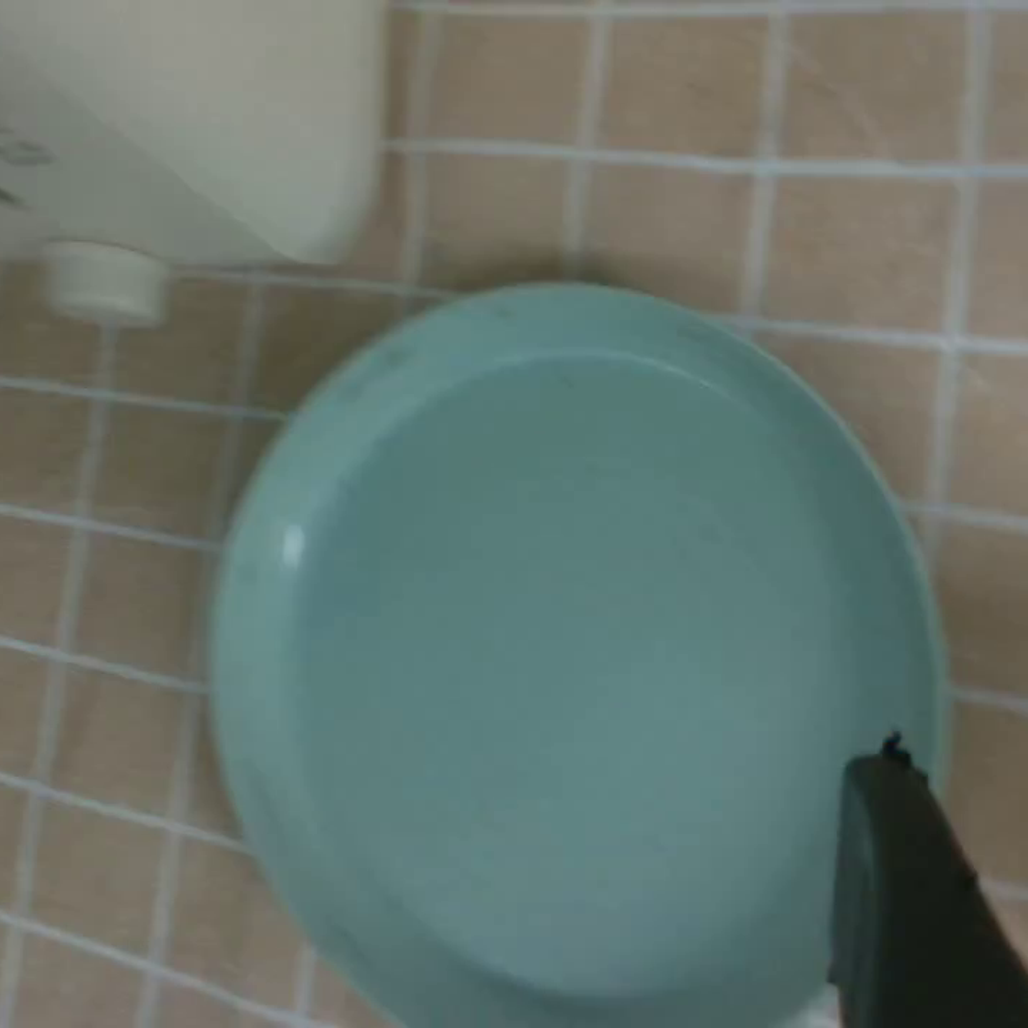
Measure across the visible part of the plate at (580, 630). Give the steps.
Physical size ≈ 18.9 cm
Edge pixels: (213, 656), (941, 656)
Apparent size = 941 − 213 = 728 px
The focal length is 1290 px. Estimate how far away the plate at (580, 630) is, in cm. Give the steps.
Depth = focal length × physical size ÷ apparent size = 1290 × 18.9 ÷ 728 = 33.5 cm
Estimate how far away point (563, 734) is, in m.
0.332
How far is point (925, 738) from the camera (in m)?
0.292
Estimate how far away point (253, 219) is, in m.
0.310
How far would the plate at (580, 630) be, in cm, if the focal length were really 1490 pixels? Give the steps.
Depth = focal length × physical size ÷ apparent size = 1490 × 18.9 ÷ 728 = 38.7 cm
